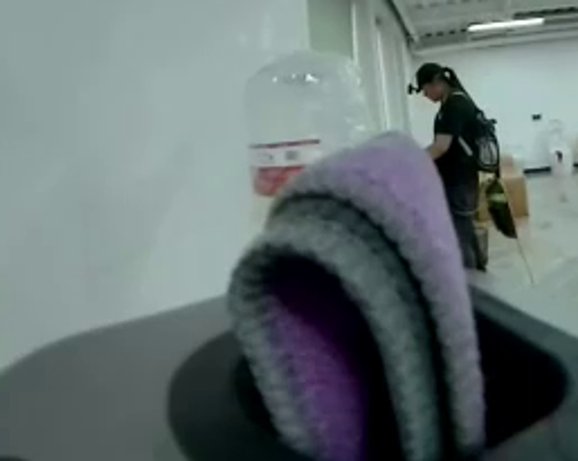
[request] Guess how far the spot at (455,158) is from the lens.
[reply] Looks like 1.84 m.
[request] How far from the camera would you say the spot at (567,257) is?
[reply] It's roughly 2.08 m from the lens.
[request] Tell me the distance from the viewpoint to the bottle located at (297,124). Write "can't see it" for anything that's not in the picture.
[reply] 0.60 m from the camera.
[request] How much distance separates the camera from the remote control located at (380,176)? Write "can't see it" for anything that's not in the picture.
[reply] can't see it
